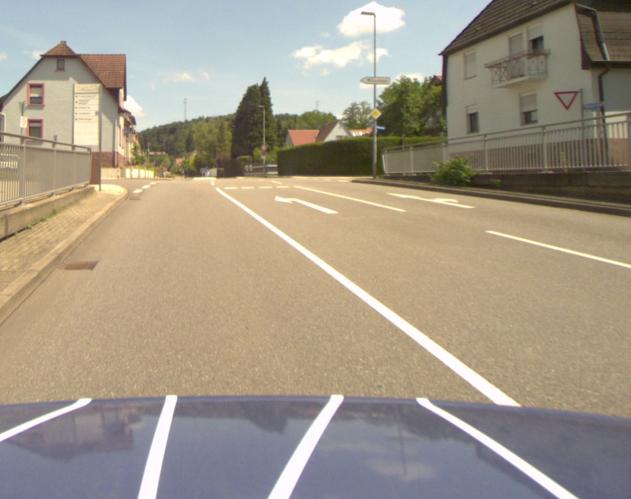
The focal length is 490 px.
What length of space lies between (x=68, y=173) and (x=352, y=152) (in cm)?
2962

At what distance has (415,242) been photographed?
951 cm

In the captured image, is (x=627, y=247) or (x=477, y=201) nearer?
(x=627, y=247)

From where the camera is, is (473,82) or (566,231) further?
(473,82)

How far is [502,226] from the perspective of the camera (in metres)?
11.3

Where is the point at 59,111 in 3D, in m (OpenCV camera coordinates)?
(-19.44, -10.12, 33.14)

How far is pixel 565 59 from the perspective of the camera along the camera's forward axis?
22.0m

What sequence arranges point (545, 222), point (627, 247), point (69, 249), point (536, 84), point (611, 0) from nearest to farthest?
1. point (69, 249)
2. point (627, 247)
3. point (545, 222)
4. point (611, 0)
5. point (536, 84)

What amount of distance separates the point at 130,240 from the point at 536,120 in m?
21.2

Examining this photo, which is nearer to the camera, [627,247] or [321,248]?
[321,248]

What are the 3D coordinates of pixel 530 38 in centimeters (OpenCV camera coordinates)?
(898, -926, 2349)

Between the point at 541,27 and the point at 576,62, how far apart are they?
2508 millimetres

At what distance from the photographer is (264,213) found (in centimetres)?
1311

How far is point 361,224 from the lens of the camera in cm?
1146

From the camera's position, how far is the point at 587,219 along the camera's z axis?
12562 millimetres

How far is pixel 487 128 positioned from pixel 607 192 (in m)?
14.1

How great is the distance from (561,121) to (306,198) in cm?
1146

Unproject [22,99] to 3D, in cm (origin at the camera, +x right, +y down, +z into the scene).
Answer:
(-2215, -1101, 3212)

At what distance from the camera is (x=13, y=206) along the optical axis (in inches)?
292

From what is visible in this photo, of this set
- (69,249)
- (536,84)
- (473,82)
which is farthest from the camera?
(473,82)

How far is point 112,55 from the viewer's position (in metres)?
37.6

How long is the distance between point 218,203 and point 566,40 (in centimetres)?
1574

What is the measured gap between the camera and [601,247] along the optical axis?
9348 millimetres
